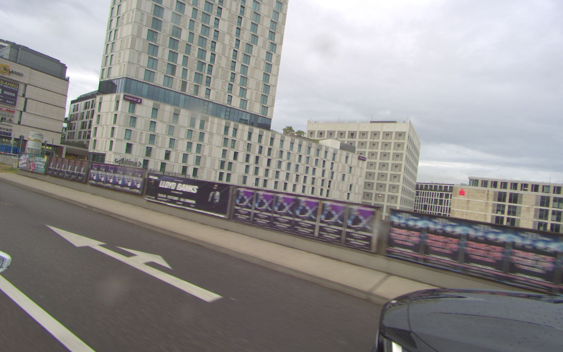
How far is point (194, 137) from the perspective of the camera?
71.2 meters

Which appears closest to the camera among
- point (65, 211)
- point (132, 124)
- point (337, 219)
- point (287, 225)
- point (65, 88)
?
point (337, 219)

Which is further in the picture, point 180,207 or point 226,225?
point 180,207

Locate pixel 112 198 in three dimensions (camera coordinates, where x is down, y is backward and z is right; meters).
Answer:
(0.51, -10.82, -6.38)

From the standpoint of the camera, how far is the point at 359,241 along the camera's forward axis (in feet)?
19.4

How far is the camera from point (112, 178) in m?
10.9

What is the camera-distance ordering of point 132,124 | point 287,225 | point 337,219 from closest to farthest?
point 337,219 → point 287,225 → point 132,124

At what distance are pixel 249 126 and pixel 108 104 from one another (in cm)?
3311

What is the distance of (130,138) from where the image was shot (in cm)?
6424

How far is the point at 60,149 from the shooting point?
76.6m

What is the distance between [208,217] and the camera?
8.28 metres

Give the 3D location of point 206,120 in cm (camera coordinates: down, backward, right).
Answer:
(-1520, -7245, -1902)

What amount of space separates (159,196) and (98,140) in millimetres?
70066

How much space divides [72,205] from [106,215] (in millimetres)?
2128

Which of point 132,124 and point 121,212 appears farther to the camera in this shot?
point 132,124

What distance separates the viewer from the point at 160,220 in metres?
8.18

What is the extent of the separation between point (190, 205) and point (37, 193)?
6.90 m

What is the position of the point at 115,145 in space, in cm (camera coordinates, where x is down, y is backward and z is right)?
(-804, -6270, -3618)

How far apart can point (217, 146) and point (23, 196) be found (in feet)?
214

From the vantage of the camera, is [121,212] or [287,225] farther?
[121,212]

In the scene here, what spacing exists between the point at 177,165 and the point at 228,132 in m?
15.4

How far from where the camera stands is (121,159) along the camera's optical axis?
63310 millimetres

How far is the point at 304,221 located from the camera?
657cm
